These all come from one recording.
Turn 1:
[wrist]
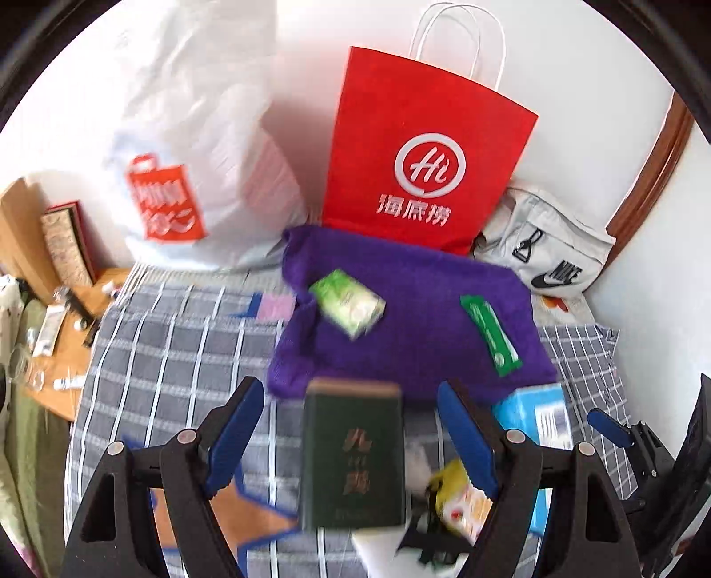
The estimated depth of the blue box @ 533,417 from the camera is 223 mm.
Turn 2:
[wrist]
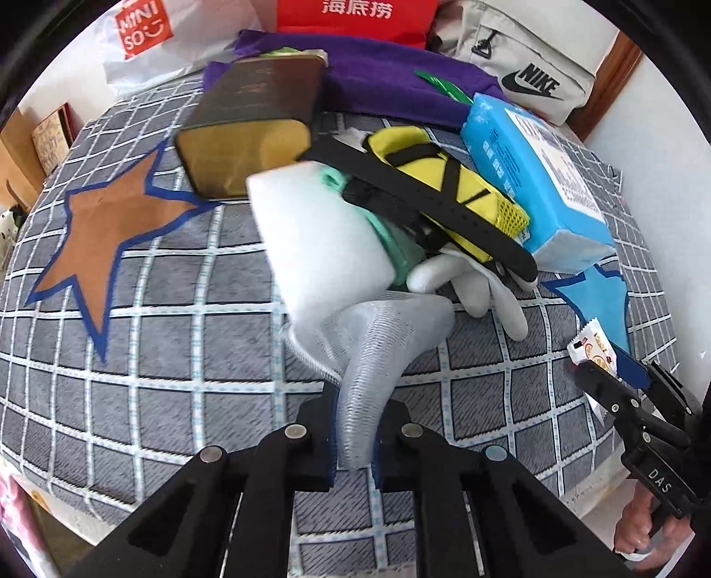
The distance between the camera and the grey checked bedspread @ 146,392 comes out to 111 mm.
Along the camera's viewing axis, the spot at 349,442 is 83 mm out.
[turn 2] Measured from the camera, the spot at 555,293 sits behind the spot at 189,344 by 44 mm.
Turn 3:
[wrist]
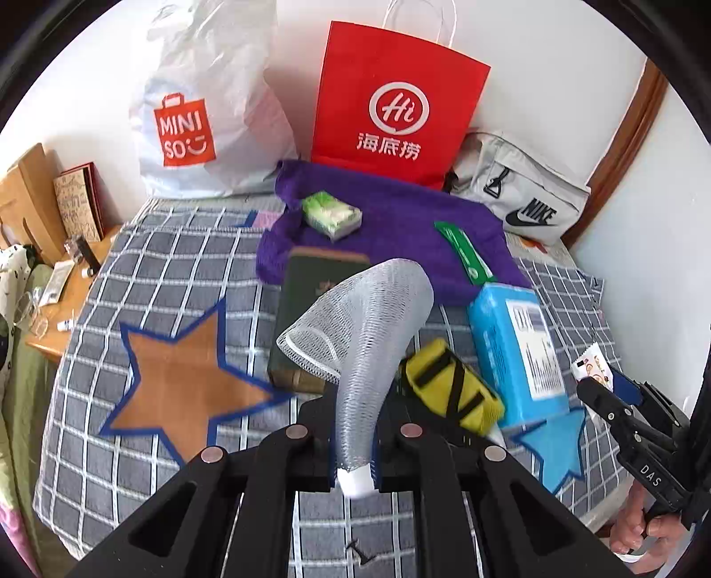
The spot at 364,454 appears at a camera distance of 82 mm.
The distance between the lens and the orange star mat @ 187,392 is 208 mm.
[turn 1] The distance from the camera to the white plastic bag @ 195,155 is 168 mm.
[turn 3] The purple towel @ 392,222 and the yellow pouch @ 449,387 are 251 mm apart.
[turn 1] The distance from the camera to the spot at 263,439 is 222 mm.
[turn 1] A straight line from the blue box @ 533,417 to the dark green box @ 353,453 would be 193 mm long.
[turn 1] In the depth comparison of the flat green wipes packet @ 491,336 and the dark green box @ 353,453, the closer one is the dark green box.
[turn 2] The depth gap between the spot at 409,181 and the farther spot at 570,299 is 52 mm.
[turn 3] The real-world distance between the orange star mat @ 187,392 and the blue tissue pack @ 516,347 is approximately 318 mm.
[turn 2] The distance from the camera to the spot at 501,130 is 153 mm.
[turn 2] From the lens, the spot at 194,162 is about 124 mm away.
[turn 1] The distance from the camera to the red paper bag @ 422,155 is 263 mm.
